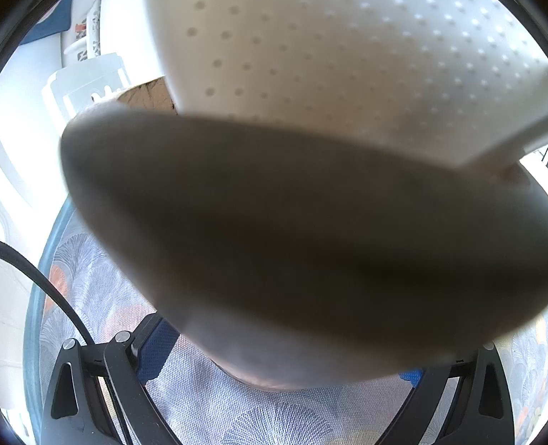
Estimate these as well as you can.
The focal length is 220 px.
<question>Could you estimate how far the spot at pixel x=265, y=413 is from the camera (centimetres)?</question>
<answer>~7.8cm</answer>
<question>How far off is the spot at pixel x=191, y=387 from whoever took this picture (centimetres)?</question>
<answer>~8.3cm</answer>
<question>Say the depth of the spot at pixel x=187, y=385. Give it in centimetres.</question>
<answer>~8.3cm</answer>
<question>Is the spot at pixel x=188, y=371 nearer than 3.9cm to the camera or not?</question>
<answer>No</answer>
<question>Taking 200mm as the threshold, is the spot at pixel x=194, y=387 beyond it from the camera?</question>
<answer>No</answer>
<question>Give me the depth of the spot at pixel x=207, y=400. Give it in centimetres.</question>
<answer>~7.9cm</answer>
